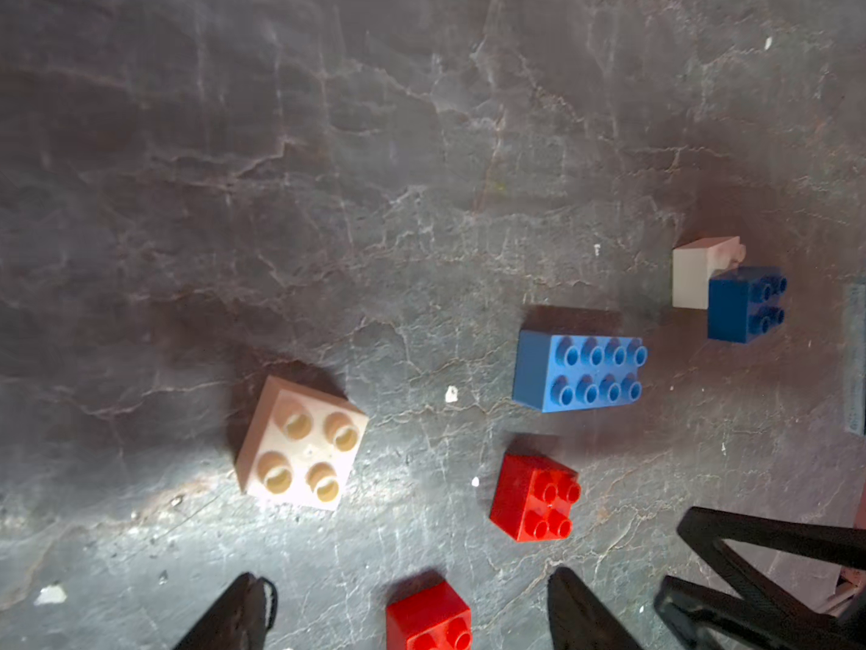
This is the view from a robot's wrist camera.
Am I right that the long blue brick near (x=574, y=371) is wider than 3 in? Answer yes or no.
no
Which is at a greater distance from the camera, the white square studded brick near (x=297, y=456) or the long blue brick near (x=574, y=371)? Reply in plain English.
Of the white square studded brick near (x=297, y=456) and the long blue brick near (x=574, y=371), the camera is farther from the long blue brick.
